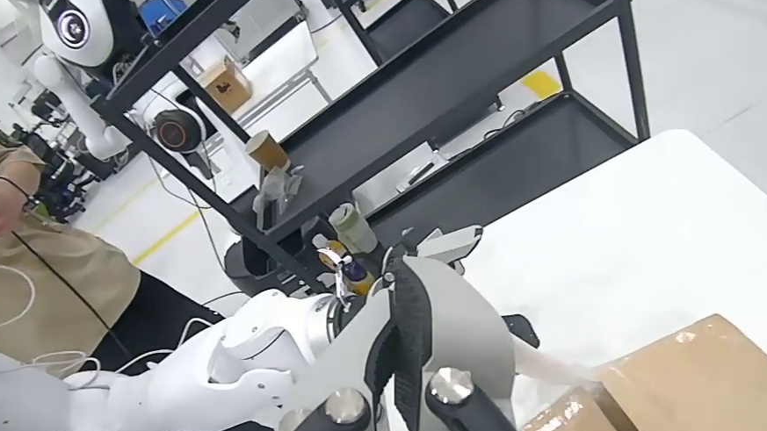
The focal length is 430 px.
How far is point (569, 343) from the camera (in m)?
0.553
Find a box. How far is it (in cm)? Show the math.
Pixel: (223, 80)
Edges: (211, 66), (243, 103)
Size in the image = sqrt((243 - 211)**2 + (103 - 66)**2) = 49 px
True size ~ 17.9 cm
Distance = focal length * true size / size in the image = 430 * 17.9 / 49 = 157.1 cm
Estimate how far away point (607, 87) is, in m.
1.452
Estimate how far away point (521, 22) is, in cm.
77.7
